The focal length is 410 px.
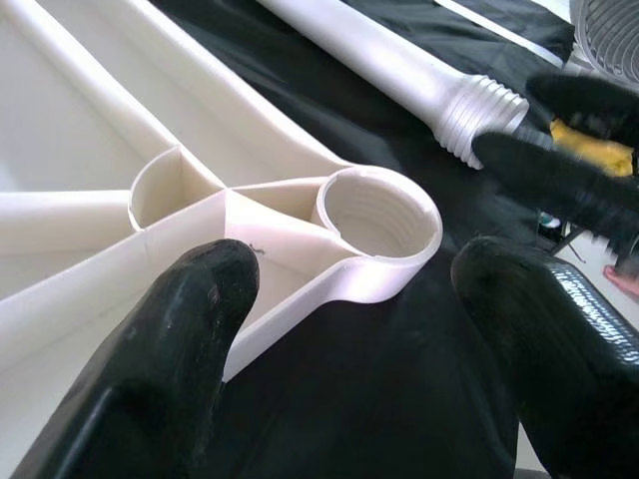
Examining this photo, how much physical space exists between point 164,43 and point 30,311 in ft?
0.504

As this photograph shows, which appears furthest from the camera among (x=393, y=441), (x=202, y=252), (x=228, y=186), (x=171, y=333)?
(x=228, y=186)

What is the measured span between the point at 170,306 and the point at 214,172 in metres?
0.142

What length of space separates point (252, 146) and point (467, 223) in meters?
0.129

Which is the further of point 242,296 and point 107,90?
point 107,90

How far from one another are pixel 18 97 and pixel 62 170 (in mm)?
54

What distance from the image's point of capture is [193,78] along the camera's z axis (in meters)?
0.214

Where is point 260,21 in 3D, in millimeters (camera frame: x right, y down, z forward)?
(-45, -158, 295)

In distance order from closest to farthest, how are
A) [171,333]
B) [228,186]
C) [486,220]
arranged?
1. [171,333]
2. [228,186]
3. [486,220]

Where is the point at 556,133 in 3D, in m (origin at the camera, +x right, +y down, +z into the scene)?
(0.129, -0.057, 0.221)

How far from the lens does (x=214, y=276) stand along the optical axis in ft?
0.252

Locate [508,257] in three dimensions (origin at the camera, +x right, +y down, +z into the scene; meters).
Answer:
(0.036, 0.004, 0.078)

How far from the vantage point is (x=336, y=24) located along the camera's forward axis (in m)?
0.272

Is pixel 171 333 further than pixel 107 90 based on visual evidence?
No

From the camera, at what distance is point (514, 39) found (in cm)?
41.3

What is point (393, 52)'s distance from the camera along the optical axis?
0.259 m

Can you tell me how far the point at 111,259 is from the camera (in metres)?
0.141

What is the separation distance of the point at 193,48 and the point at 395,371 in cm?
18.9

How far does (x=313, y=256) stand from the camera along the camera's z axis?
17.0 cm

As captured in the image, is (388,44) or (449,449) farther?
(388,44)

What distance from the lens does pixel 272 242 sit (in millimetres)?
169

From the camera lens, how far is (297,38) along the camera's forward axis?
0.294 metres

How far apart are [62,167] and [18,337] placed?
8.0 cm
